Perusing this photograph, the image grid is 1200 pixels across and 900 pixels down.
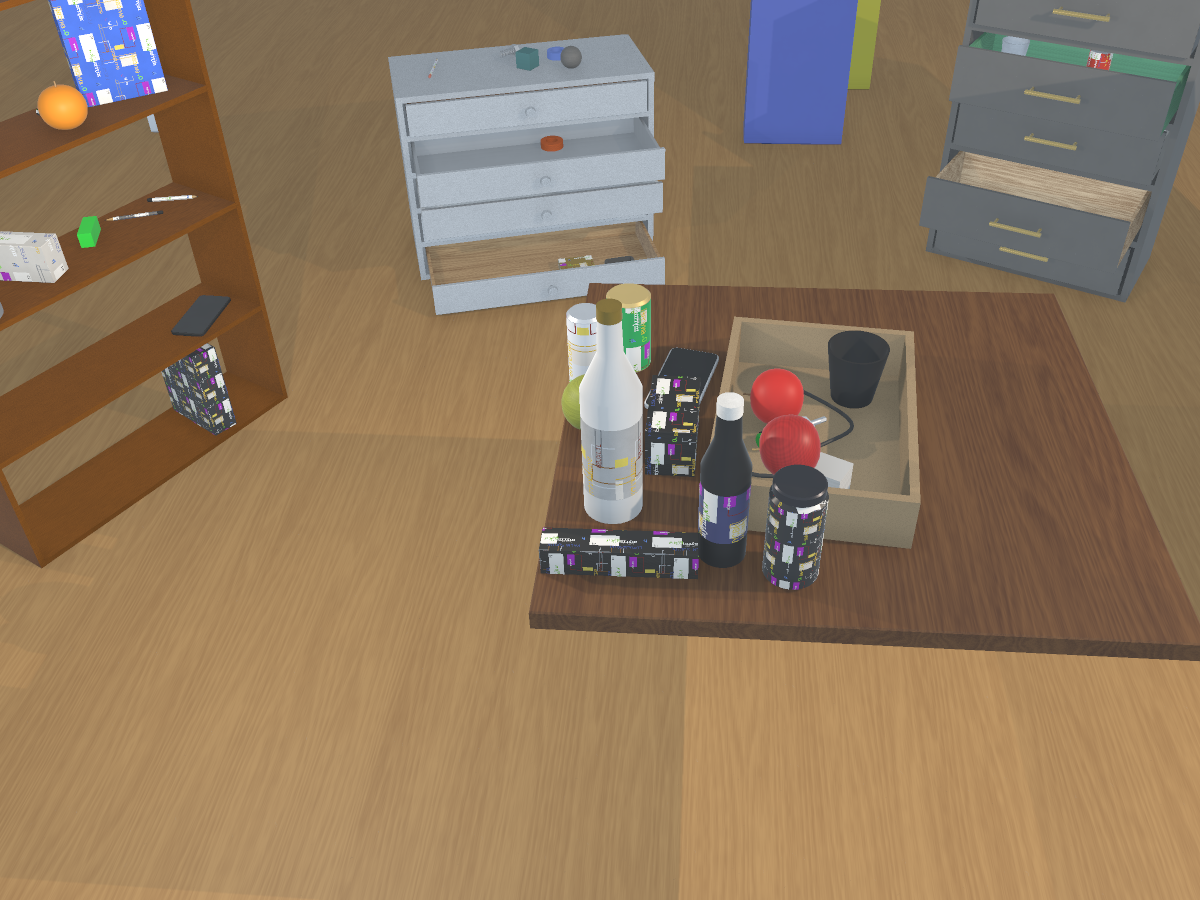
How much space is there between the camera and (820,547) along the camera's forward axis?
129.8 cm

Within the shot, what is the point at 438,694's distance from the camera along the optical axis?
78.58 inches

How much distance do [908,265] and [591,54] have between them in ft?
3.457

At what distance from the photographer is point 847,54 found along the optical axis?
3.584 meters

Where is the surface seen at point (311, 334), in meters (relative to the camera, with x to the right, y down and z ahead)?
(-0.758, -0.303, 2.933)

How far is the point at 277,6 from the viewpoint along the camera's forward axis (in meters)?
5.098

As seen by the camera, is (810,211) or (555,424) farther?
(810,211)

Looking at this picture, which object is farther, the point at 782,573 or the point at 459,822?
the point at 459,822

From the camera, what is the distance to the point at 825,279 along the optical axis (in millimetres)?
3089

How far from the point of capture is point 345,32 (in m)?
4.796

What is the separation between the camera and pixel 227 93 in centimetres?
427.8

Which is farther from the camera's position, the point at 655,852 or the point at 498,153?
the point at 498,153

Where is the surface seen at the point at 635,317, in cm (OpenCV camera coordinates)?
(5.1, -19.2, 161.8)

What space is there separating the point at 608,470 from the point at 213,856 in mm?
954

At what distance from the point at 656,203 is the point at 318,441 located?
1075 mm

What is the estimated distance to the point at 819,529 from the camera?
127.0 centimetres

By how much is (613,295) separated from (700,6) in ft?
12.399
